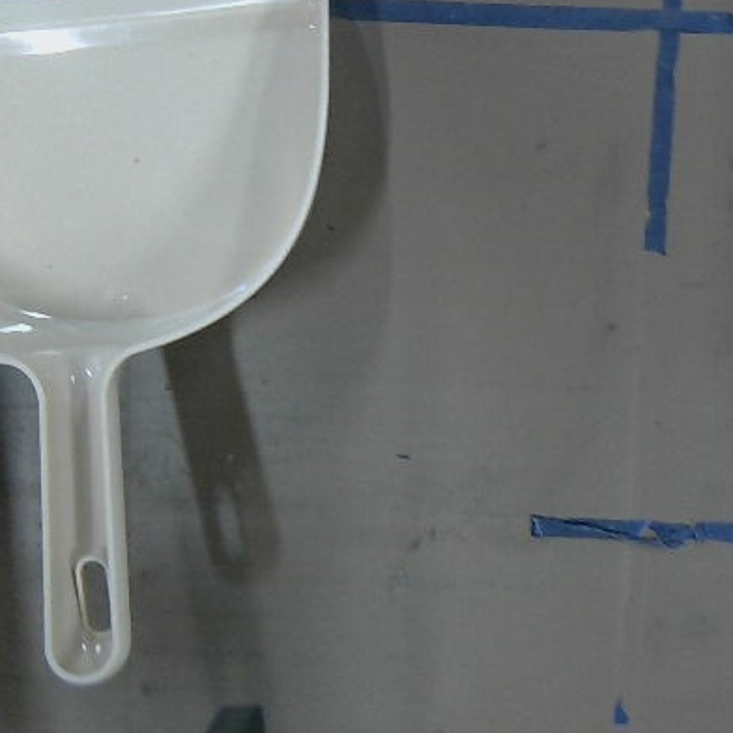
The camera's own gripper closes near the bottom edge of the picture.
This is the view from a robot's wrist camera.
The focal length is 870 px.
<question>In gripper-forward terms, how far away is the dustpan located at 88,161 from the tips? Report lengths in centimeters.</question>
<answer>26.2 centimeters</answer>
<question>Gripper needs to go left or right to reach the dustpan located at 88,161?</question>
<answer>left</answer>
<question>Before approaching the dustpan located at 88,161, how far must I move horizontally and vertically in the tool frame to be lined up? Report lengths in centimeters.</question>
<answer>18.6 centimeters to the left, 14.5 centimeters up</answer>
